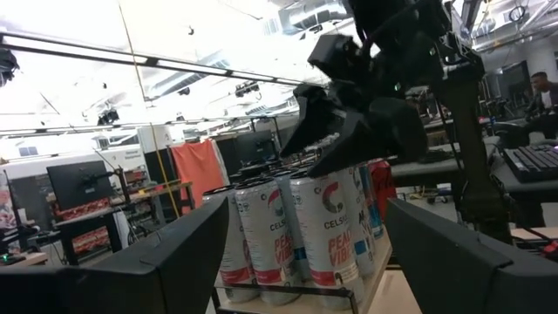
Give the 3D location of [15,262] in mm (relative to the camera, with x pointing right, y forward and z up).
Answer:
(-1896, 1995, -736)

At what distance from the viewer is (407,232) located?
0.295 feet

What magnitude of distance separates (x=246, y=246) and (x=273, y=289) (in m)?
0.068

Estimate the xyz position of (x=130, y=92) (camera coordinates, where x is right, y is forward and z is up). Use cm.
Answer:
(-258.7, 480.3, 115.6)

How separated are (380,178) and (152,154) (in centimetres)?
496.2

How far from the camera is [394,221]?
9.9 cm

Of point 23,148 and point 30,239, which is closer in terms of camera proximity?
point 30,239

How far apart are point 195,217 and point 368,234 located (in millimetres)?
346

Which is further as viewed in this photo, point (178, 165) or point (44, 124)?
point (178, 165)

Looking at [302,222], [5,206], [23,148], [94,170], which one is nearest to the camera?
[302,222]

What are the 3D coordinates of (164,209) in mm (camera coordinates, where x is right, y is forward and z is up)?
(-1774, 4264, -760)

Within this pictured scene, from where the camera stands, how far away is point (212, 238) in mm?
87

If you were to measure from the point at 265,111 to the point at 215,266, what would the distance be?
17.922ft

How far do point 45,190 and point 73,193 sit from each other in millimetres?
2094

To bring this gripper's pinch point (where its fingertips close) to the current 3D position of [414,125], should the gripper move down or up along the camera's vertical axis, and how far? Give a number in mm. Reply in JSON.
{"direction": "up", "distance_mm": 49}

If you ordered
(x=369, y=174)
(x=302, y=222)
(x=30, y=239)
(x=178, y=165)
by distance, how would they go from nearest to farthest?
(x=302, y=222) < (x=369, y=174) < (x=30, y=239) < (x=178, y=165)

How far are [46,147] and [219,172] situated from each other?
2.659 m

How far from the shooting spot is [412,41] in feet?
1.018

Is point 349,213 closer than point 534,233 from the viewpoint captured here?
Yes

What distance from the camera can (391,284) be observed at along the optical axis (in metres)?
0.596

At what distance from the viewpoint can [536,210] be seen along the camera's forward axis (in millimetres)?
803

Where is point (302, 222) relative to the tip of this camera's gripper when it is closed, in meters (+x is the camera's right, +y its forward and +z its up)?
(0.013, 0.209, -0.052)

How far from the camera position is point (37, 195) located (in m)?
3.995

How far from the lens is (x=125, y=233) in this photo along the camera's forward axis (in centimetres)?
317.7

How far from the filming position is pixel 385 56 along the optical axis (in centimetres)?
30.9

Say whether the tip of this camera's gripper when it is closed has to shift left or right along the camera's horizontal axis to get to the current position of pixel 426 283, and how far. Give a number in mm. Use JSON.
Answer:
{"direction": "right", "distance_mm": 32}

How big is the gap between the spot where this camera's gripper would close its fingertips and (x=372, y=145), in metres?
0.193
